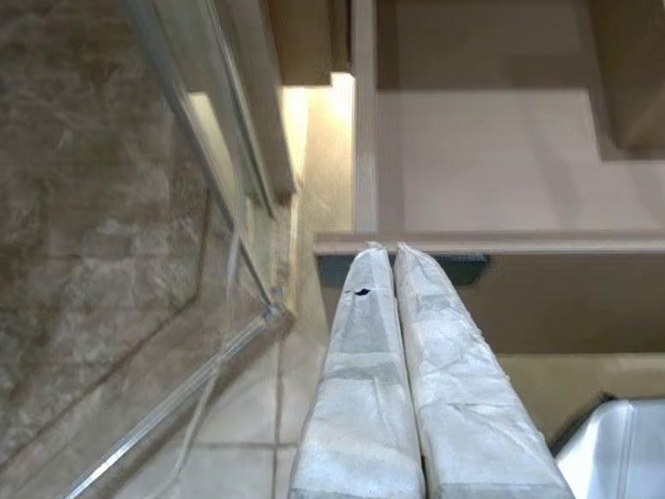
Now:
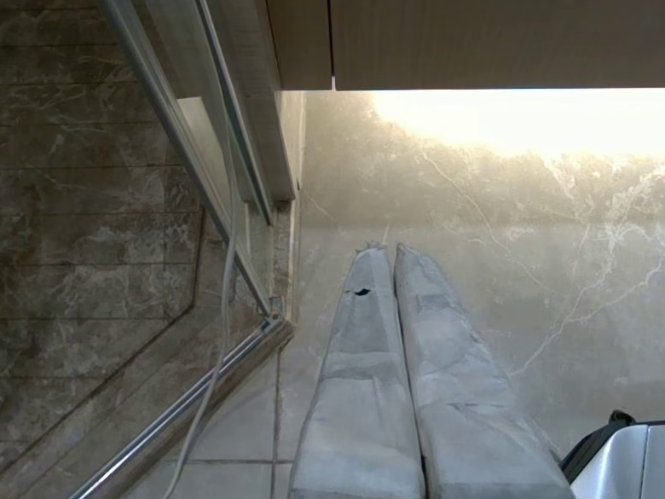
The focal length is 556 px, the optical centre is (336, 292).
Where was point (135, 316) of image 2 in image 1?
[141, 305]
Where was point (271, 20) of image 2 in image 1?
[275, 21]
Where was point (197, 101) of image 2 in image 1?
[203, 97]
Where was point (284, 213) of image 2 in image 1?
[286, 207]
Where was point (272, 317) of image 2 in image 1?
[273, 306]
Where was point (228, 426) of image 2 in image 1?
[231, 412]
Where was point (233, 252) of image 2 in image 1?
[237, 244]
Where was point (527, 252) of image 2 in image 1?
hidden
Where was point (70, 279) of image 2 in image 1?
[78, 270]
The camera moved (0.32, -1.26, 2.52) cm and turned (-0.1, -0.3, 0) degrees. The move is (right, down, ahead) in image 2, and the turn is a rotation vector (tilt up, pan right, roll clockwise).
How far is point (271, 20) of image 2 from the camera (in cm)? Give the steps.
In image 1: (275, 21)
Lens distortion: small
Without the rotation = (275, 21) rotated by (0.1, 0.3, 0) degrees = (278, 20)
Disparity in x = 278 - 271 = 7 px, too small to triangulate
Estimated depth: about 52.1 cm
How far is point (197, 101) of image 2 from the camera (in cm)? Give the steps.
In image 1: (203, 97)
Lens distortion: small
Without the rotation = (203, 97) rotated by (0.1, 0.3, 0) degrees = (206, 96)
Disparity in x = 206 - 197 = 9 px, too small to triangulate
Estimated depth: about 39.6 cm
